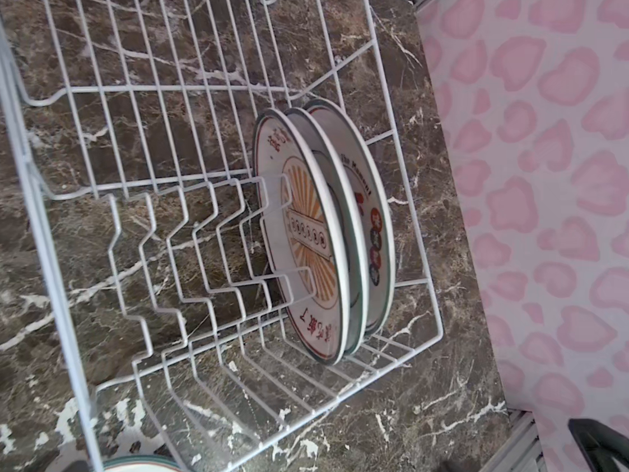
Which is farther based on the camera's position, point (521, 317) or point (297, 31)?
point (521, 317)

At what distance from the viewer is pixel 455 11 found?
0.711 m

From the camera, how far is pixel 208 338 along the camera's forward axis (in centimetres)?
35.4

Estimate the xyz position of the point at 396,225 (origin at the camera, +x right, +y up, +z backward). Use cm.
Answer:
(11.2, 1.2, -56.7)

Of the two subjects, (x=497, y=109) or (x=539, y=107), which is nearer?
(x=539, y=107)

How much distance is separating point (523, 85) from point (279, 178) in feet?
1.737

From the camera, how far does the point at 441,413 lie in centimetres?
56.7

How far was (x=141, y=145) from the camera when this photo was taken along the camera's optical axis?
0.343 metres

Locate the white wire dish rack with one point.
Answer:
(434,332)

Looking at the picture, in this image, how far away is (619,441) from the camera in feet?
0.605

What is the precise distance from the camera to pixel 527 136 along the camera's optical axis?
2.206 feet

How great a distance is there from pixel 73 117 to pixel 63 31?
0.244 feet

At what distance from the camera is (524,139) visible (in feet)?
2.213

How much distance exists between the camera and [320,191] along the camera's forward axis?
0.239m

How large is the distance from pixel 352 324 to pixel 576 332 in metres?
0.574

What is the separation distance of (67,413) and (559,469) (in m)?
0.822

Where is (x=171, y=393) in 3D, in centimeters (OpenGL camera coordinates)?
(-13.2, -13.5, -32.1)

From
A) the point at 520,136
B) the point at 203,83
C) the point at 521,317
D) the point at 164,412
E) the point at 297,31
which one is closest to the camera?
the point at 164,412
